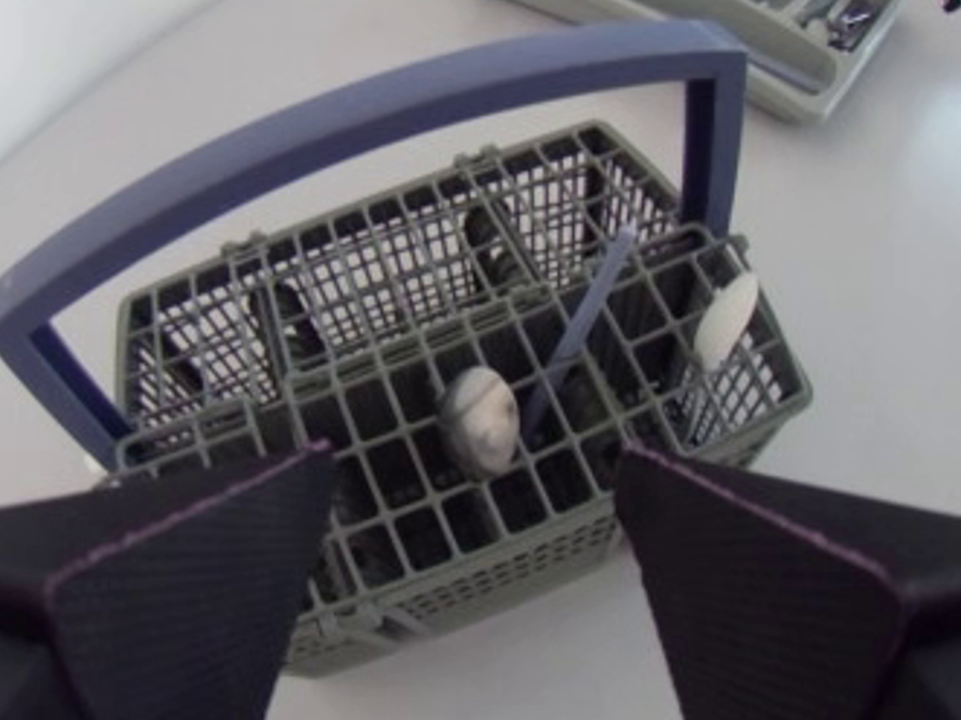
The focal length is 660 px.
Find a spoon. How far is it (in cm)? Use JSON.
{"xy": [480, 413], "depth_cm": 17.7}
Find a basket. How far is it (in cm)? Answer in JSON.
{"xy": [303, 303], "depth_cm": 24.3}
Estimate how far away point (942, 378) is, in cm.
30.5
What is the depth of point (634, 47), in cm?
14.6
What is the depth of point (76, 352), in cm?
37.6
